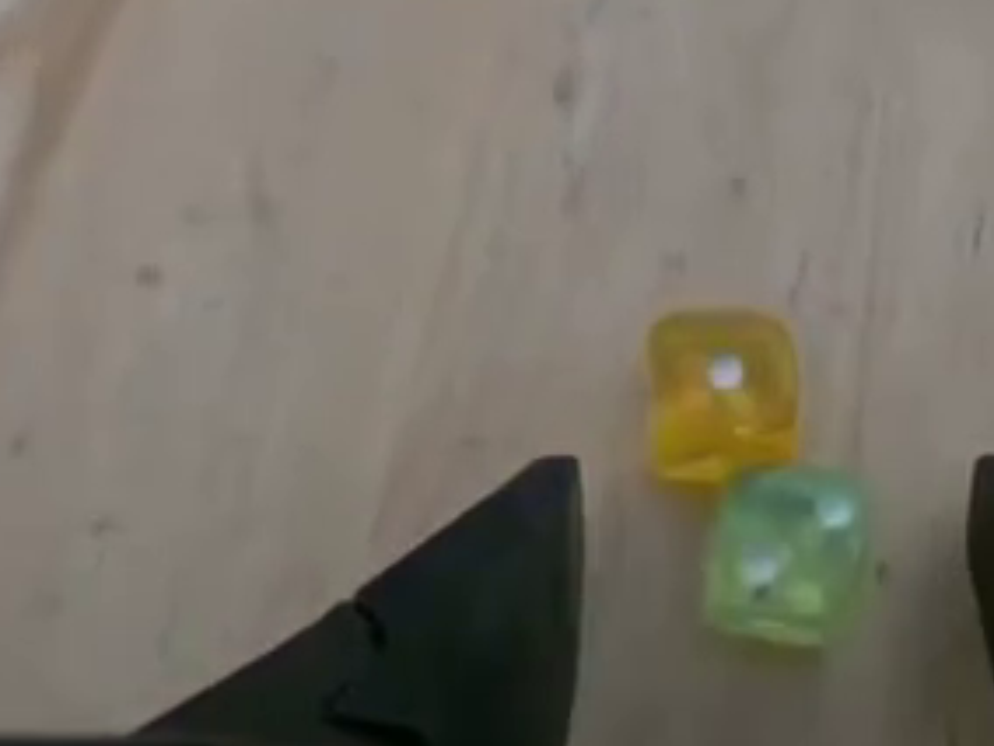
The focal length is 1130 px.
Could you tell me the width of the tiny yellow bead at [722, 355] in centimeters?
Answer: 1.4 centimeters or so.
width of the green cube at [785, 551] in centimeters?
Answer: Roughly 1.5 centimeters.
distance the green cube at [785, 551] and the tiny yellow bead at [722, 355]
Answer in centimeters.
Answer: About 1.9 centimeters.
